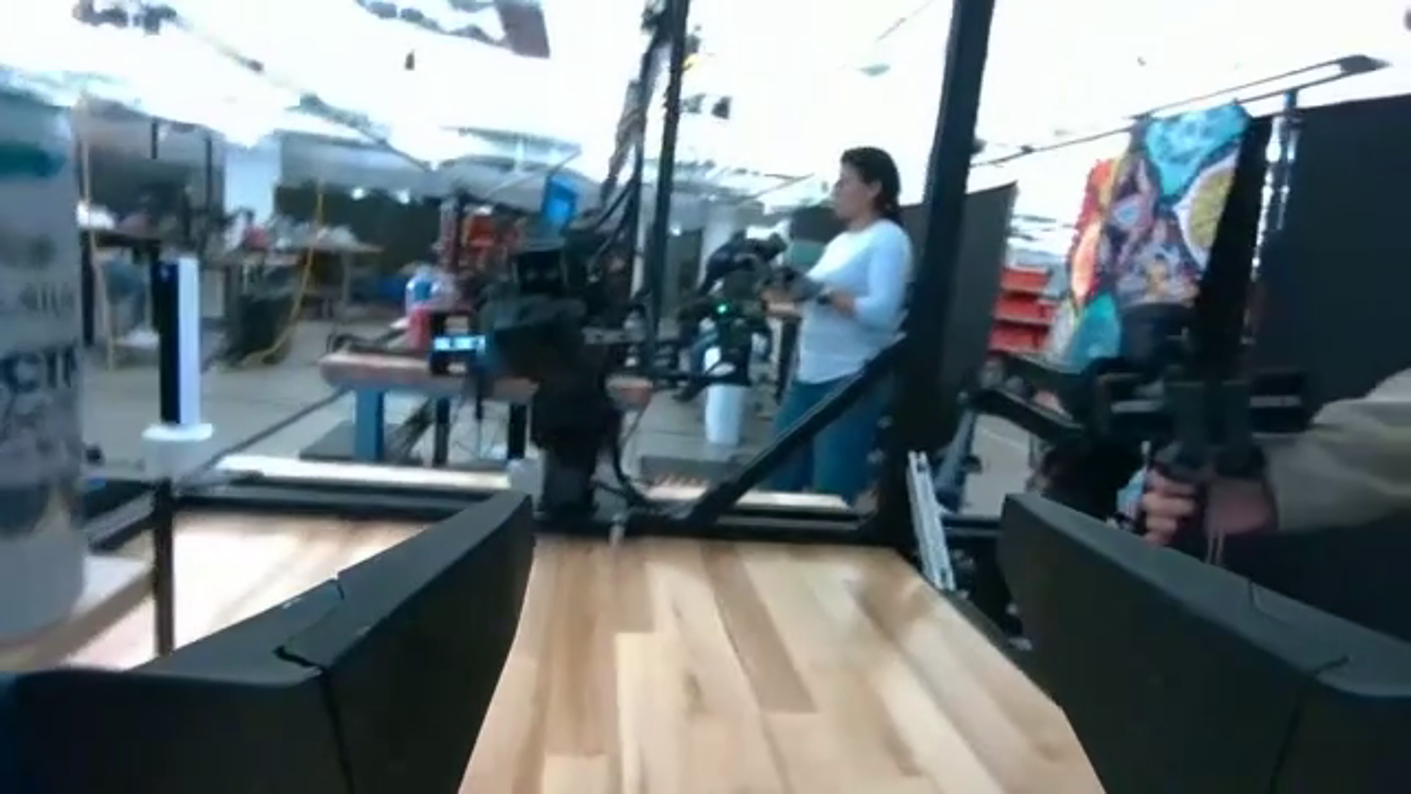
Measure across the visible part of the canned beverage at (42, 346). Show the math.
Actual size: about 15.3 cm
Endpoints: (42, 104), (42, 625)
Apparent size = 625 - 104 = 521 px
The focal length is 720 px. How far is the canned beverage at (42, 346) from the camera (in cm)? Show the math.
Distance = focal length * actual size / apparent size = 720 * 15.3 / 521 = 21.1 cm
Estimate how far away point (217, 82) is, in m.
4.406
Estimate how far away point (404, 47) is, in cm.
452.9
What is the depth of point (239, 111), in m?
4.472
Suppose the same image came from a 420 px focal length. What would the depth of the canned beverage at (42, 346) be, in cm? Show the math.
Distance = focal length * actual size / apparent size = 420 * 15.3 / 521 = 12.3 cm
